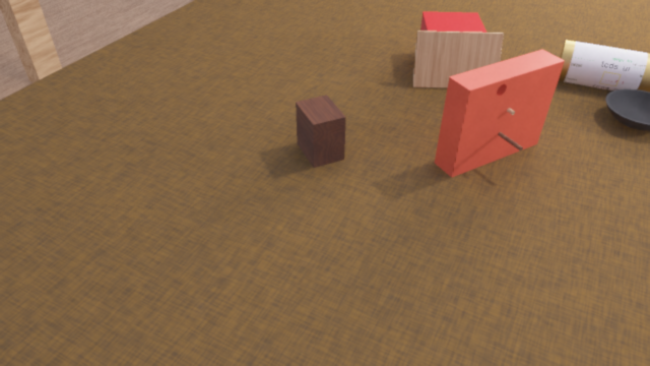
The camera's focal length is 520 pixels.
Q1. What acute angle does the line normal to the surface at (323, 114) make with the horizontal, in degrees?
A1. Around 90°

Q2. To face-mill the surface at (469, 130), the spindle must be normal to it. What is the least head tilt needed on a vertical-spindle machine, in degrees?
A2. Around 90°

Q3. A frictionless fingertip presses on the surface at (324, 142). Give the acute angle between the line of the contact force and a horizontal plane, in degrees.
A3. Around 0°

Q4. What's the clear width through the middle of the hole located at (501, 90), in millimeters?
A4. Around 15 millimetres

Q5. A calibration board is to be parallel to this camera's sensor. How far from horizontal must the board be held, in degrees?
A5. Around 50°

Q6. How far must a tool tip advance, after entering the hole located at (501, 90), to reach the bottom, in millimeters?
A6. Around 9 millimetres

